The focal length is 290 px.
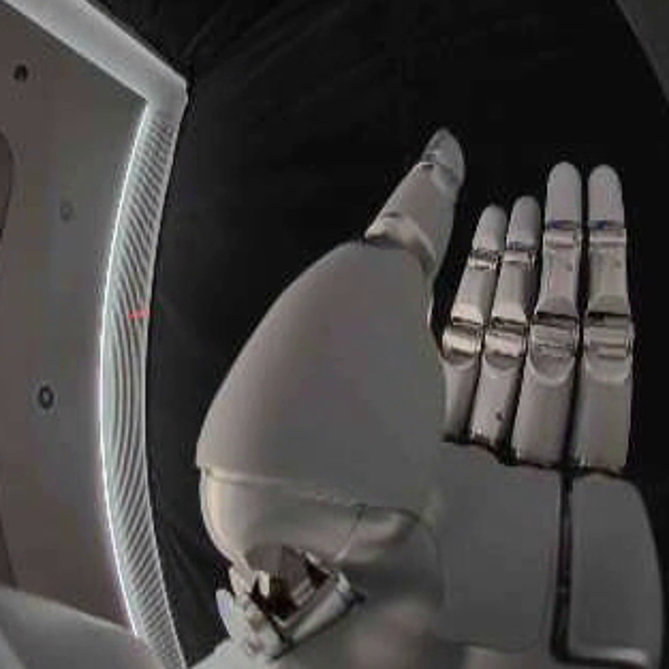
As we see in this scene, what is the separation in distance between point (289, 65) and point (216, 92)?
530 millimetres

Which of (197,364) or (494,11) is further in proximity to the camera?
(197,364)

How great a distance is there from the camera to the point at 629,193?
12.84 inches

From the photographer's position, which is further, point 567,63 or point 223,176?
point 223,176

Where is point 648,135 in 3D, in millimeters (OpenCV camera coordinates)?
(623, -303, 287)

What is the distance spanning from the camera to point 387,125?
2.130 ft

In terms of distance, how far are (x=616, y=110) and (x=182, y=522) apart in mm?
1760

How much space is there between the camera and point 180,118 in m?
1.38

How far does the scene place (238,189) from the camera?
982mm

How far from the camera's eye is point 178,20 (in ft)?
3.41

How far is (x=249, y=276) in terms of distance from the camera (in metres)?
0.90

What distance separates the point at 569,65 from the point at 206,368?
4.239ft

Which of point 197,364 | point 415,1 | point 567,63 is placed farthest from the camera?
point 197,364

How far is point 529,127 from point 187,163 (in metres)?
1.44

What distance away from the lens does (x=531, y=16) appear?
41.9cm

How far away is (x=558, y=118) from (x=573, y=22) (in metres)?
0.26

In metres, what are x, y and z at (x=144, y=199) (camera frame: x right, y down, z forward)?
(-1.010, -0.497, 1.304)

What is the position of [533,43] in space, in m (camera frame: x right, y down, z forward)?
(0.449, -0.551, 0.425)

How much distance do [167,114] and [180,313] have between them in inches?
37.37

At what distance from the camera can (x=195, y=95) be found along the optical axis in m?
1.34

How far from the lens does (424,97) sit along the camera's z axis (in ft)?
1.94

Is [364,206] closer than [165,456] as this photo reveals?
Yes

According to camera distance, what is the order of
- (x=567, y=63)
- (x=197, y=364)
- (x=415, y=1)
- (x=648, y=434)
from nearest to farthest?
(x=648, y=434) < (x=567, y=63) < (x=415, y=1) < (x=197, y=364)
